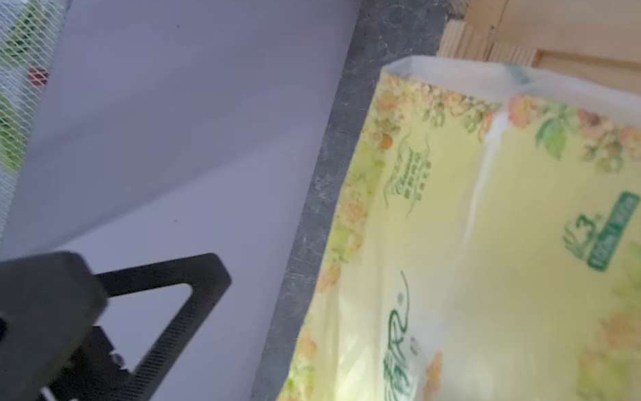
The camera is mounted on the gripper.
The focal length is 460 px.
point 602,62 depth from viewpoint = 116 millimetres
range delta point 348,86 minus point 450,266 = 491 millimetres
more distant of point 469,44 / point 425,141 = point 469,44
distance from camera to point 31,156 = 531 millimetres
point 91,62 depth from viewpoint = 536 millimetres
distance point 91,62 to point 31,156 = 99 millimetres
